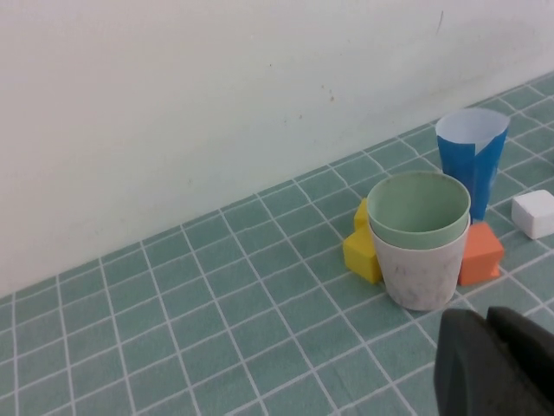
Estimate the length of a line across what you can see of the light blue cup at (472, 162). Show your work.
Real span ≈ 5.5 cm
Endpoints: (440, 154), (497, 169)
Span in the image = √((497 − 440)² + (169 − 154)²) = 59 px
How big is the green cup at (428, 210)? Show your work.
Real span ≈ 7.8 cm
Endpoints: (368, 210), (468, 210)
Span in the image = 468 − 368 = 100 px
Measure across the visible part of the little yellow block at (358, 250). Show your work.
Real span ≈ 4.6 cm
Endpoints: (354, 233), (366, 279)
Span in the image = √((366 − 354)² + (279 − 233)²) = 48 px
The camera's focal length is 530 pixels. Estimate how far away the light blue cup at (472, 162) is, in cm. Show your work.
Depth = focal length × real span / span in the image = 530 × 5.5 / 59 = 49.4 cm
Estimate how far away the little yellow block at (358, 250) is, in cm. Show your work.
Depth = focal length × real span / span in the image = 530 × 4.6 / 48 = 50.8 cm
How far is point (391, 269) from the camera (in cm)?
44.2
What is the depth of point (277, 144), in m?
0.647
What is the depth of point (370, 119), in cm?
68.2
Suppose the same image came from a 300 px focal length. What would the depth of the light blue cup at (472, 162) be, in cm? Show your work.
Depth = focal length × real span / span in the image = 300 × 5.5 / 59 = 28.0 cm
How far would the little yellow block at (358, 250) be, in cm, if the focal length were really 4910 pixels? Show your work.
Depth = focal length × real span / span in the image = 4910 × 4.6 / 48 = 470.5 cm
